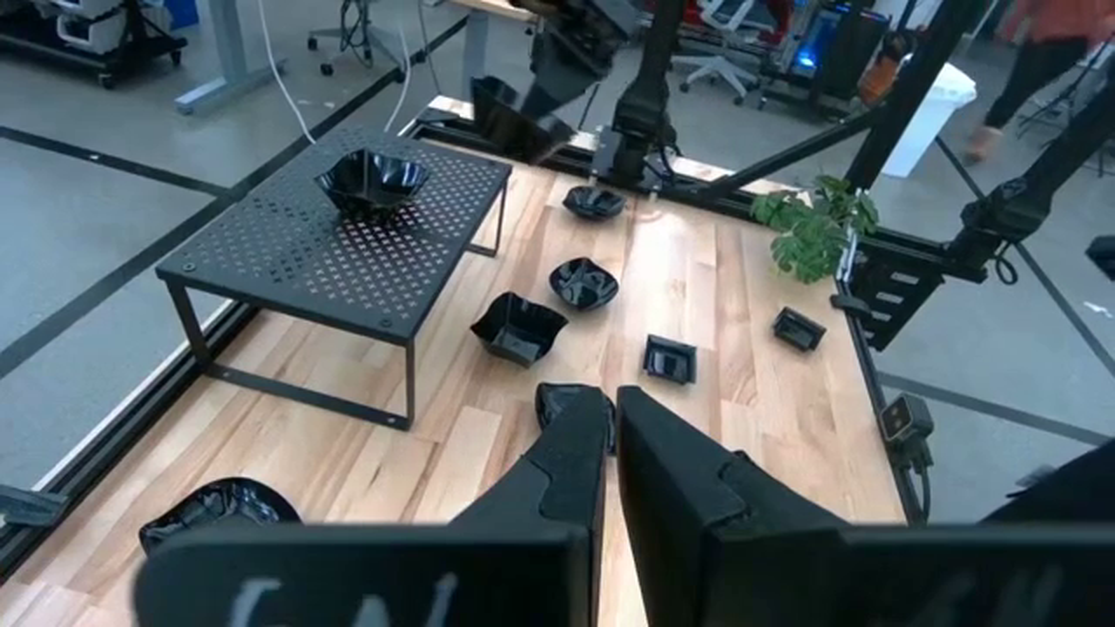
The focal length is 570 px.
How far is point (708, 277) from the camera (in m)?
0.821
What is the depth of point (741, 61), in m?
3.896
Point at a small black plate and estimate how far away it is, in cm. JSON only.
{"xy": [668, 356], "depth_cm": 67.0}
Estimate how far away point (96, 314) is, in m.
1.600
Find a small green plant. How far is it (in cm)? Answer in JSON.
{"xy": [814, 223], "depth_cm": 81.1}
